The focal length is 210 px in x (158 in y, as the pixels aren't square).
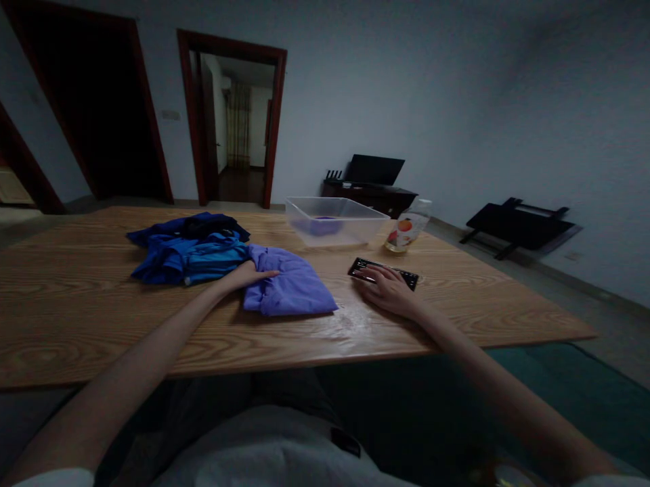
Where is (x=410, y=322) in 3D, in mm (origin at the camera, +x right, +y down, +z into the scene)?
(170, 215, 465)

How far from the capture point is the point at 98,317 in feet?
1.016

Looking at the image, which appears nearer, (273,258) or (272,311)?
(272,311)

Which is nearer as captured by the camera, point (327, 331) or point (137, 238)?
point (327, 331)

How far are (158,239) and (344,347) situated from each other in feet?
1.686

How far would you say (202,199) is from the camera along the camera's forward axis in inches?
101.03

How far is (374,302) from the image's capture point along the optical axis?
47.9 cm

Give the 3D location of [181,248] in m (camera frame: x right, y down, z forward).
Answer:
(-0.313, 0.016, 0.410)

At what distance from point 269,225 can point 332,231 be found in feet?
0.835

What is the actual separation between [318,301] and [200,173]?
2.803 m

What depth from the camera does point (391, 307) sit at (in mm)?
469

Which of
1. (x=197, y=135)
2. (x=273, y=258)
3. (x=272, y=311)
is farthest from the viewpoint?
(x=197, y=135)

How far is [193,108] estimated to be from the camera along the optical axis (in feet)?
6.309

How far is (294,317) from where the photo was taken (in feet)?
1.359

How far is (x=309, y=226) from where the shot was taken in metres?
0.642

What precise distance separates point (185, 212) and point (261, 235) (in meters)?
0.388

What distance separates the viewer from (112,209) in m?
0.736

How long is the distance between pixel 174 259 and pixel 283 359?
1.085ft

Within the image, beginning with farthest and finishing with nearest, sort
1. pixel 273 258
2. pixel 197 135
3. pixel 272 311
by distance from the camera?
pixel 197 135, pixel 273 258, pixel 272 311

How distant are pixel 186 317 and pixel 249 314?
117mm

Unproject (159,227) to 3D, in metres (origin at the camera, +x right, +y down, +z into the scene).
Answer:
(-0.422, -0.055, 0.468)

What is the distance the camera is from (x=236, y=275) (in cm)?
41.1

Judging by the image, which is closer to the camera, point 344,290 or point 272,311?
point 272,311
